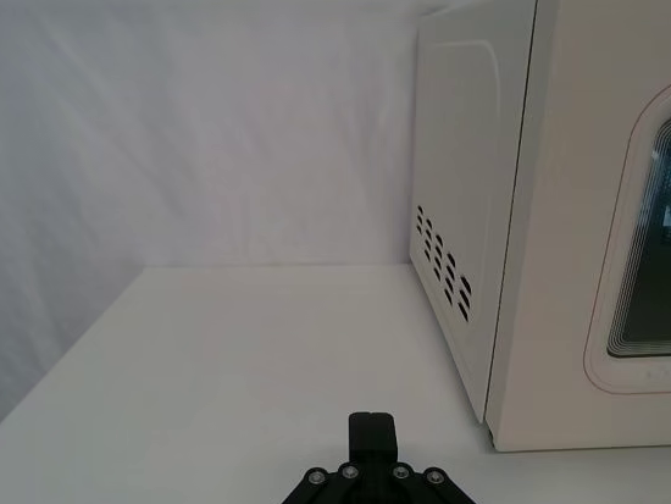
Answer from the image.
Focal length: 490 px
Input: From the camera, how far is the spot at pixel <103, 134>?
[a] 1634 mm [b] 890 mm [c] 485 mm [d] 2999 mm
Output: c
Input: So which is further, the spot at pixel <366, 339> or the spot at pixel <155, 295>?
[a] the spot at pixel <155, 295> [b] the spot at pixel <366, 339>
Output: a
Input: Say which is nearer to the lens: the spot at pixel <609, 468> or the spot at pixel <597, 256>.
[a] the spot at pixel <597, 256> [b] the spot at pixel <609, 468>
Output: a
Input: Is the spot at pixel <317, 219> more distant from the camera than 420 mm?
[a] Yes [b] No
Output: a
